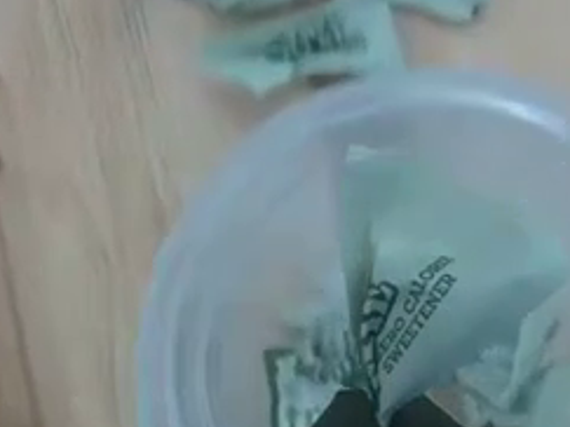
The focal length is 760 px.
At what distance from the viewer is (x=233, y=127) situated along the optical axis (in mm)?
227

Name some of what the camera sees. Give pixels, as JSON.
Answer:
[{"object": "wrapper", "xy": [432, 296]}]

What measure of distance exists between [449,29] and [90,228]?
121 mm

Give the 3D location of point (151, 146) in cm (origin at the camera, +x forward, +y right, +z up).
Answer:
(22.7, -3.9, 1.9)

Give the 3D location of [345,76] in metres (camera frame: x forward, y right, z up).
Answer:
(0.222, 0.018, 0.039)

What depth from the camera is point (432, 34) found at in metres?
0.229

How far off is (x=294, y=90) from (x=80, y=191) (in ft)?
0.226

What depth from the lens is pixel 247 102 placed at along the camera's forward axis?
22.8cm

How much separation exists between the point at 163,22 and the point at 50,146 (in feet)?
0.164

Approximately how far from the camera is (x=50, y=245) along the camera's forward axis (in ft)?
0.732

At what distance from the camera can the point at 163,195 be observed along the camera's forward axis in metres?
0.224

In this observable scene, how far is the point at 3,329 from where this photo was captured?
8.63 inches

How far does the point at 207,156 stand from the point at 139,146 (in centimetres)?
2.0

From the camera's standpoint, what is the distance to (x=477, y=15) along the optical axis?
0.749 feet

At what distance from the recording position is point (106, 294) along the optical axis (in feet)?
0.720
